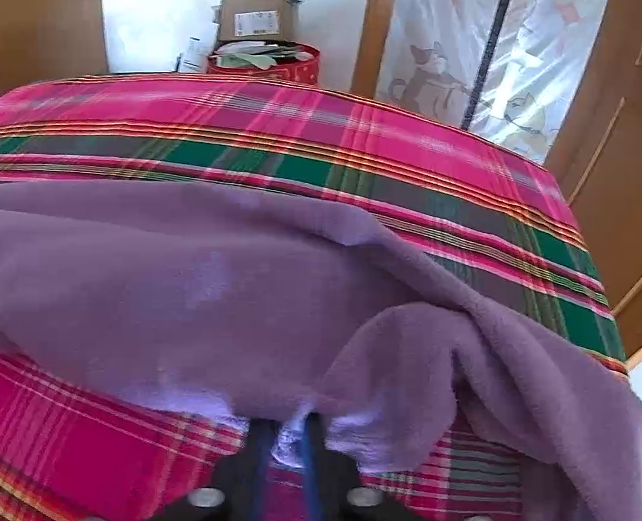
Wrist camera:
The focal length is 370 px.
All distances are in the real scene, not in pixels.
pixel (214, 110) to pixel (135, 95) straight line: 4.1 inches.
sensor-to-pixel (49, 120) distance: 11.3 inches.
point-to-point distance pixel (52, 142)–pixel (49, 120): 2.7 inches.
